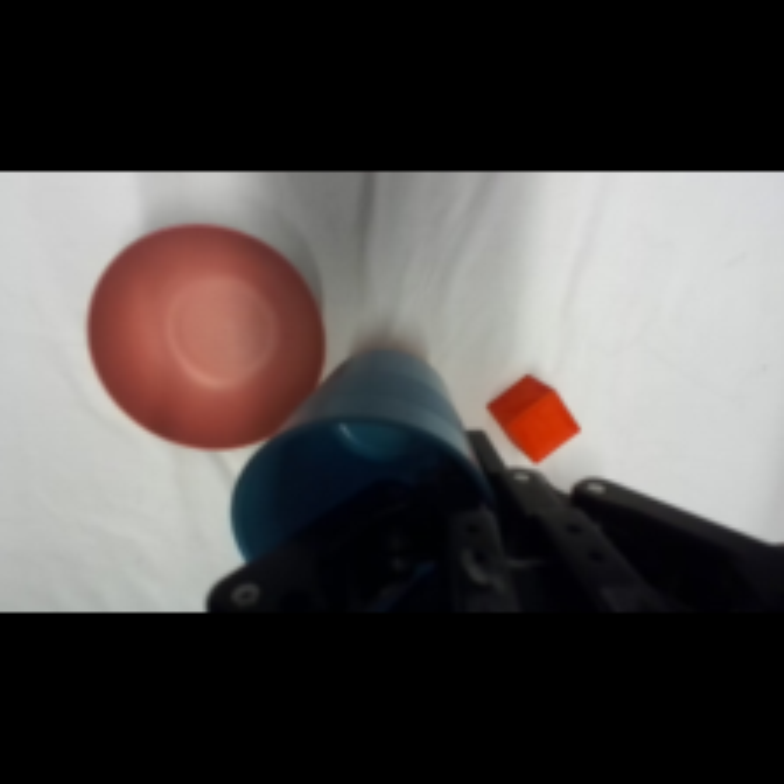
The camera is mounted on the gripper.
> Splitting the photo down the middle, which half would be wrong to throw away if the pink bowl seen at <201, 337> is needed, right or left?
left
> If a marble started at the pink bowl seen at <201, 337> and rolled straight toward the left edge of the photo, would it cross the photo's centre line?
no
> Turning the picture 90 degrees clockwise into portrait, which half would hold the small red block seen at <533, 411>, the bottom or top?
bottom
